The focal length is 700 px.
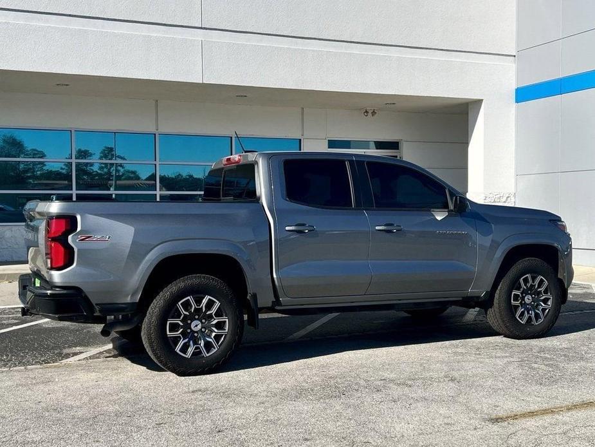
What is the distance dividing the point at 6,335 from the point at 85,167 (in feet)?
28.9

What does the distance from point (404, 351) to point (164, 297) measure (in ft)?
8.15

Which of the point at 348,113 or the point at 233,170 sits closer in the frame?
the point at 233,170

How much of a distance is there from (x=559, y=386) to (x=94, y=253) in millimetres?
3828

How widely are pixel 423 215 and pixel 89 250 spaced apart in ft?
10.5

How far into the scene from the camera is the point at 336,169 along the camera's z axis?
22.2 ft

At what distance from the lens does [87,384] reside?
18.7ft

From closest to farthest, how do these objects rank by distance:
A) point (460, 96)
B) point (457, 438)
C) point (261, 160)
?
1. point (457, 438)
2. point (261, 160)
3. point (460, 96)

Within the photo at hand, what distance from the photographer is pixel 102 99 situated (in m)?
16.1

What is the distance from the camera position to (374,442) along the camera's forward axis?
4.30 meters

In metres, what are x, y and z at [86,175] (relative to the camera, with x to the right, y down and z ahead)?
(-4.88, -1.11, 16.16)

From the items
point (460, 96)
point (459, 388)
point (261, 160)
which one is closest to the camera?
point (459, 388)

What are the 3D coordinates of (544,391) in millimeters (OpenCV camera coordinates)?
(1903, 1296, 5383)

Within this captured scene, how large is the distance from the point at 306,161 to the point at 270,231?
865 mm

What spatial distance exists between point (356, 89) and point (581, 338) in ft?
31.2

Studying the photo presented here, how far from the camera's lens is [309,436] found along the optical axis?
4406mm

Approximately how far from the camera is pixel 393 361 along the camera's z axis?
21.1 ft

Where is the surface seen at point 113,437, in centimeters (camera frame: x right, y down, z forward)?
(-116, 135, 441)

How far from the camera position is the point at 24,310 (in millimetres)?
6012

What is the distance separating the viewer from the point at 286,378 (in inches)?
230

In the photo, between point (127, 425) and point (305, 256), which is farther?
point (305, 256)

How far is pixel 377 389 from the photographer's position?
548 cm

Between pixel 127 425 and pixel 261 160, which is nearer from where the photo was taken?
pixel 127 425
